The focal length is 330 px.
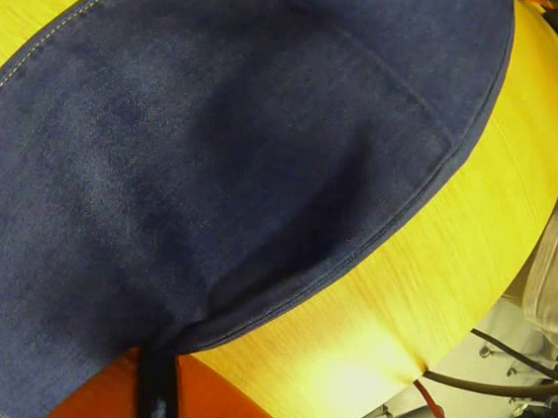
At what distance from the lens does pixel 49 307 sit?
0.309 ft

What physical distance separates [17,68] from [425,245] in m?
0.194

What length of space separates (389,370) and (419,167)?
0.108 metres

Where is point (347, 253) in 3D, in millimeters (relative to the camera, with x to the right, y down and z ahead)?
(27, 19, 123)

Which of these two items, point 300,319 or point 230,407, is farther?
point 300,319

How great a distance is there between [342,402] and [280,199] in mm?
118

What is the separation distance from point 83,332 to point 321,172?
11.5 centimetres

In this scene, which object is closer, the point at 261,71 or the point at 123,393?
the point at 123,393

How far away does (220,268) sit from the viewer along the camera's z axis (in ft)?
0.371

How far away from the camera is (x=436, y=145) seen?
133 mm

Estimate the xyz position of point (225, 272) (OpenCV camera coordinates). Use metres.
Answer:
(-0.019, 0.026, 0.114)

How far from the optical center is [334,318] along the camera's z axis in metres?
0.128

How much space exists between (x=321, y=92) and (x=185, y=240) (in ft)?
0.269

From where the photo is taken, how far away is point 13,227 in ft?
0.295

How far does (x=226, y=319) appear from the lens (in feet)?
0.370

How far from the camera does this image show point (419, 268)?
0.139 m

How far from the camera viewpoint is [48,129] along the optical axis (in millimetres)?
92

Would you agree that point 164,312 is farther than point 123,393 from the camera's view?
Yes

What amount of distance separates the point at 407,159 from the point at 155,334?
12.9 cm

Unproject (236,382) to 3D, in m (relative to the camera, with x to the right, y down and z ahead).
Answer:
(-0.012, 0.082, 0.118)

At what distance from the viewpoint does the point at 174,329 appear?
0.109 metres
